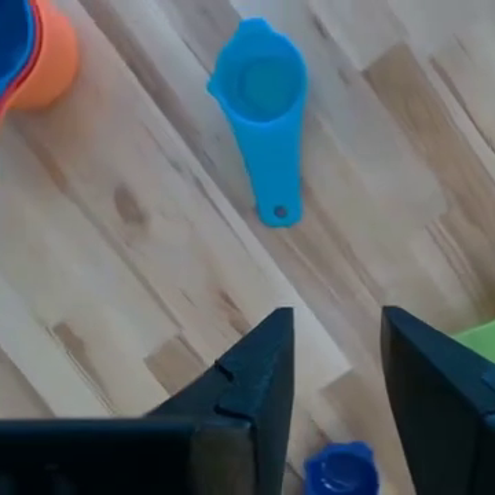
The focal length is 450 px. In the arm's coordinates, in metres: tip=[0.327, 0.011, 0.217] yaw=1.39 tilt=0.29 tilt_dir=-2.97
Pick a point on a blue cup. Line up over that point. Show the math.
Blue cup: pixel (259, 77)
Spot straight below the gripper: (346, 248)
Error right in the picture: about -0.061 m
Error up in the picture: about 0.120 m
Picture right, in the arm's axes = (cos(yaw), sin(yaw)) = (cos(1.39), sin(1.39)) = (0.180, 0.984)
Picture up, in the arm's axes = (-sin(yaw), cos(yaw)) = (-0.984, 0.180)
Move = error right * picture right + error up * picture up = -0.061 * (0.180, 0.984) + 0.120 * (-0.984, 0.180) = (-0.129, -0.038) m
Goal = tip + move = (0.327, 0.011) + (-0.129, -0.038) = (0.198, -0.027) m
Length of the move = sqrt((-0.129)^2 + (-0.038)^2) = 0.134 m
Lined up before moving (within 0.02 m)? 0.134 >= 0.02, so no
